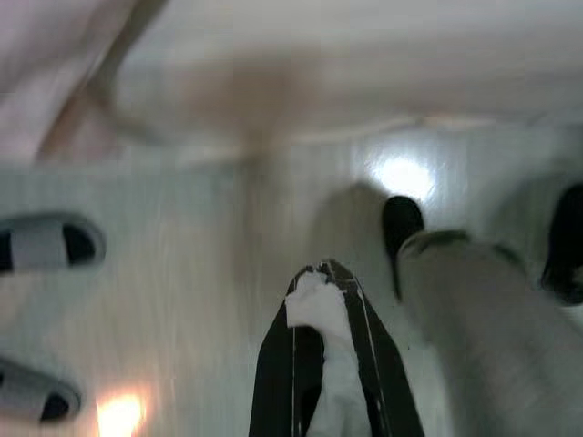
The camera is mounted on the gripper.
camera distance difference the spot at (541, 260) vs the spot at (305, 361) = 51.4 cm
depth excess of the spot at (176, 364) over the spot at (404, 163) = 10.6 cm
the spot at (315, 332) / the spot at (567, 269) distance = 61.4 cm
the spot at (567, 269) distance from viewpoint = 54.1 cm
